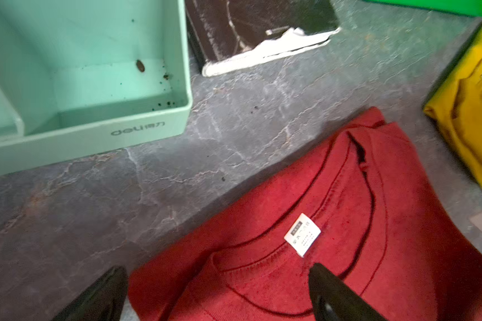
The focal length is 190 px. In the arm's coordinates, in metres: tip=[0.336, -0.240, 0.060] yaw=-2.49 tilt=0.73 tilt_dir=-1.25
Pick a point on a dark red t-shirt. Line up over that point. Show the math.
Dark red t-shirt: pixel (227, 282)
Where the gripper would land: (201, 255)
Offset right in the picture ≈ 0.017 m
Offset up in the picture ≈ -0.017 m
Picture right, in the arm's axes = (cos(yaw), sin(yaw)) = (cos(-2.49), sin(-2.49)) = (-0.795, -0.606)
Picture up, in the arm's axes = (-sin(yaw), cos(yaw)) = (0.606, -0.795)
Move = offset right × picture right + offset up × picture up = 0.017 × (-0.795, -0.606) + (-0.017) × (0.606, -0.795) = (-0.024, 0.003) m
New position = tip + move = (0.336, -0.240) + (-0.024, 0.003) = (0.312, -0.237) m
Distance to move = √((-0.024)² + 0.003²) = 0.024 m
Already lined up (within 0.02 m)? 0.024 ≥ 0.02, so no
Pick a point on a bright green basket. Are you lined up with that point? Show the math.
Bright green basket: pixel (53, 96)
Where the gripper would land: (201, 255)
Offset right in the picture ≈ -0.103 m
Offset up in the picture ≈ 0.100 m
Picture right, in the arm's axes = (cos(yaw), sin(yaw)) = (cos(-2.49), sin(-2.49)) = (-0.795, -0.606)
Picture up, in the arm's axes = (-sin(yaw), cos(yaw)) = (0.606, -0.795)
Move = offset right × picture right + offset up × picture up = -0.103 × (-0.795, -0.606) + 0.100 × (0.606, -0.795) = (0.142, -0.017) m
New position = tip + move = (0.336, -0.240) + (0.142, -0.017) = (0.478, -0.257) m
Distance to move = √(0.142² + (-0.017)²) = 0.143 m
Lined up (within 0.02 m)? 0.143 ≥ 0.02, so no
